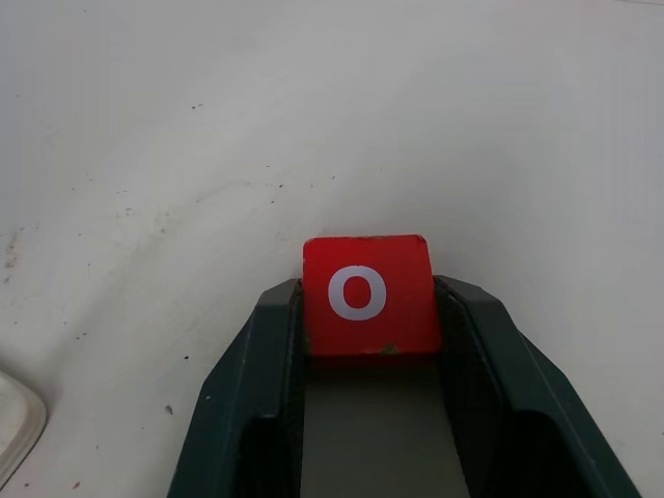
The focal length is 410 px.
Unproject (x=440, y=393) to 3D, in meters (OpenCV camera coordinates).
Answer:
(0.025, 0.032, 0.091)

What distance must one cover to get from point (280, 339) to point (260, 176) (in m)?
0.07

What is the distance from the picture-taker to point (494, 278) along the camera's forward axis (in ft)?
0.34

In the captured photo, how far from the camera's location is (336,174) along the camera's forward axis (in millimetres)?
122

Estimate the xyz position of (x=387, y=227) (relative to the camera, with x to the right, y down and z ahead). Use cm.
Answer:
(1.6, -0.6, 11.2)

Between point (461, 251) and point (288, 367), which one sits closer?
point (288, 367)

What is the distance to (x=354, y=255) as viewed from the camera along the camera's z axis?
93 millimetres

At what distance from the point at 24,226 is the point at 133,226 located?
32 millimetres

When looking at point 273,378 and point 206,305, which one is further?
point 206,305

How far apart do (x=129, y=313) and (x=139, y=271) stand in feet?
0.04

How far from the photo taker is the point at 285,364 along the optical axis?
65 mm

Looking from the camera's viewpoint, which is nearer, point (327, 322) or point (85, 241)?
point (327, 322)

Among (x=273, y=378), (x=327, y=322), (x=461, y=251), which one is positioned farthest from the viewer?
(x=461, y=251)

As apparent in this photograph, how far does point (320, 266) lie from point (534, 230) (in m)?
0.06

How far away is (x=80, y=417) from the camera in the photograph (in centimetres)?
8.6

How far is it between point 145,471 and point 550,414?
7.5cm

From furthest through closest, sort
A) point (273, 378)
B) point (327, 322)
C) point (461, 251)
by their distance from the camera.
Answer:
point (461, 251) > point (327, 322) > point (273, 378)

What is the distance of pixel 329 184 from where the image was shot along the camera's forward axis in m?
0.12

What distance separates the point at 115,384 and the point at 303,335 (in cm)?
4.5

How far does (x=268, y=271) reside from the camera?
0.348 feet

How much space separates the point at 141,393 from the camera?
90 millimetres

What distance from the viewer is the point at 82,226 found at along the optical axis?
0.12 m

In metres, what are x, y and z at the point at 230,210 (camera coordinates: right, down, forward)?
(-0.027, -0.011, 0.116)
